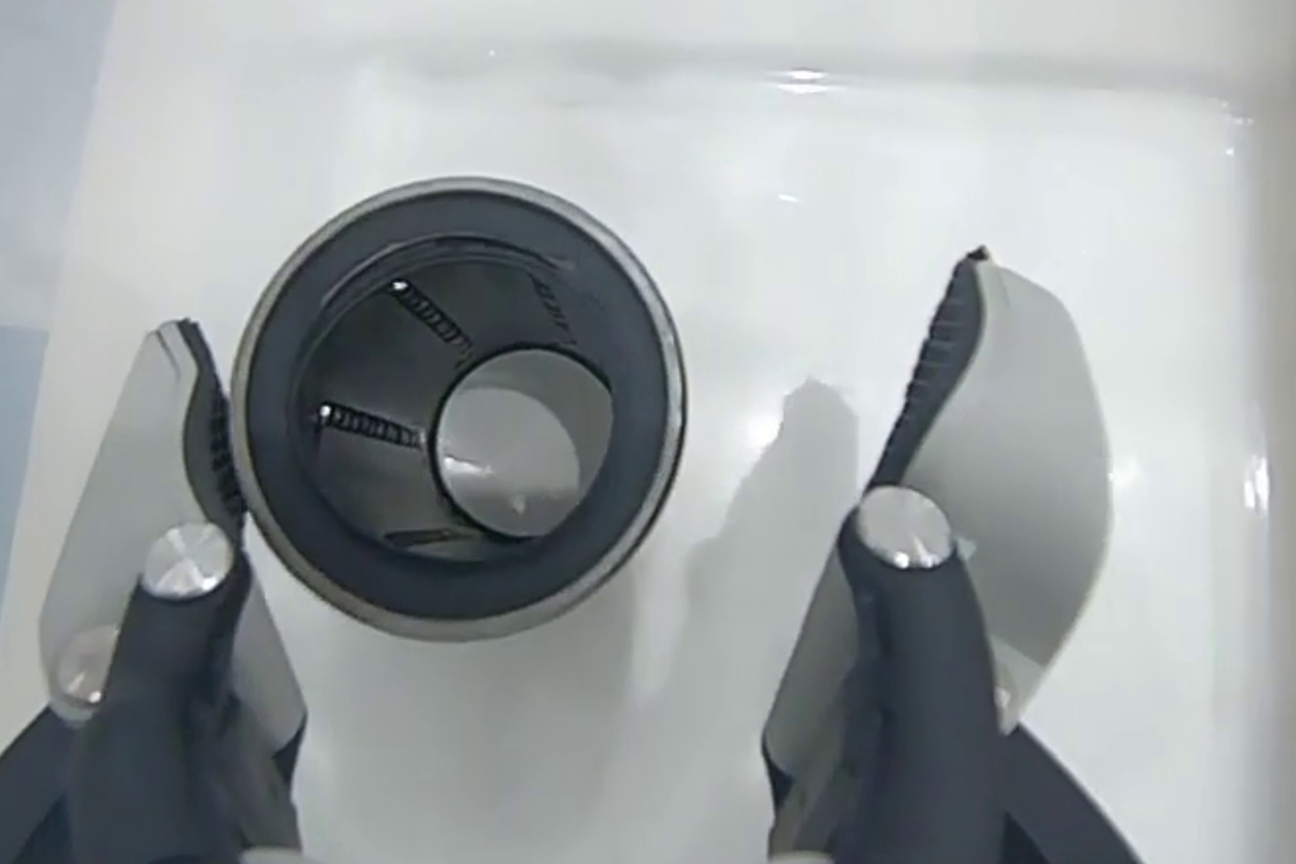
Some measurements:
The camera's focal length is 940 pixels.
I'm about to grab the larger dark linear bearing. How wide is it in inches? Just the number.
1.9
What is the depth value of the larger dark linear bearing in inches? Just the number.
4.9
